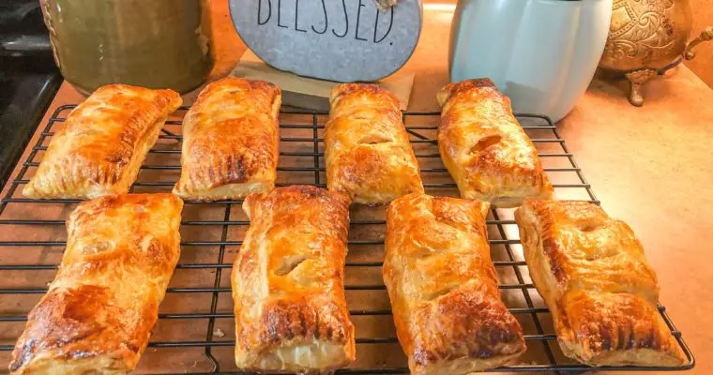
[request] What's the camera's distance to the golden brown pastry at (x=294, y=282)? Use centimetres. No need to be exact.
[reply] 41 centimetres.
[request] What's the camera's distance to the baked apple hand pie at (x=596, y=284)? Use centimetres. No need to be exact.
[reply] 42 centimetres.
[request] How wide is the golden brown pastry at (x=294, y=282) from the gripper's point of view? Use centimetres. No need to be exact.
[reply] 6 centimetres.
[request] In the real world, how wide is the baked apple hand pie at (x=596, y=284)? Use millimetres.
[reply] 62 millimetres.
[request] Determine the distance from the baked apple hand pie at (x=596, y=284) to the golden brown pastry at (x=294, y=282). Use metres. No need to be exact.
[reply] 0.17 metres.
